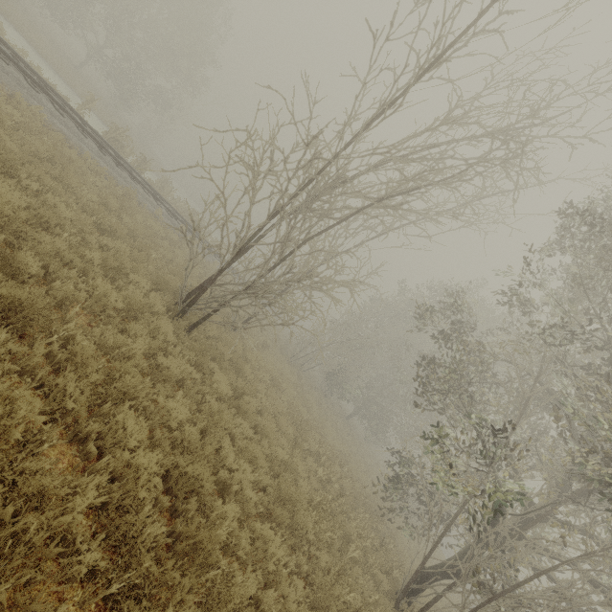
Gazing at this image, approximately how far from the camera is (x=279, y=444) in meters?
9.61

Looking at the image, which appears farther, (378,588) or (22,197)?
(378,588)

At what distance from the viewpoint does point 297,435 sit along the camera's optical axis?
38.5 ft

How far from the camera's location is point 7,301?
4002 millimetres

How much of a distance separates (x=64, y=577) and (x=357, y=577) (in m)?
7.78

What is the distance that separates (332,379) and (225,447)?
20346 mm

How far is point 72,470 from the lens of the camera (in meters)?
3.65

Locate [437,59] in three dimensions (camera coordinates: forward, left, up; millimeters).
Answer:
(6509, -2779, 5216)

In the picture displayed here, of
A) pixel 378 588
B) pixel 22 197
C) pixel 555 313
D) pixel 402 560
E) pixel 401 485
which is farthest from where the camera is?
pixel 401 485

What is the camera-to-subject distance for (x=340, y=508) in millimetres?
9914

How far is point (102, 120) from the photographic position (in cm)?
2618

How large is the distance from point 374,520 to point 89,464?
465 inches

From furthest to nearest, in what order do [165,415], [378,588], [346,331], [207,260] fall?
1. [346,331]
2. [207,260]
3. [378,588]
4. [165,415]

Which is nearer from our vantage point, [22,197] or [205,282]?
[22,197]

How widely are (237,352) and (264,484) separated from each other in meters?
6.03

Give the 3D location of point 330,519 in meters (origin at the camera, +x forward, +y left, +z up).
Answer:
(8.48, -0.68, -5.92)

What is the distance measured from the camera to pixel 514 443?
6240mm

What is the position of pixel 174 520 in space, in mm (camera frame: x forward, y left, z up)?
(4464, 1916, -3131)

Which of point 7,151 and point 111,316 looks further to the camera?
point 7,151

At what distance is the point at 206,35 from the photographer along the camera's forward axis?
101 feet

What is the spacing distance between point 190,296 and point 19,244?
15.2 feet

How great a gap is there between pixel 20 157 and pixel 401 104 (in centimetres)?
876

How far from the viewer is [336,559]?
7.66 m
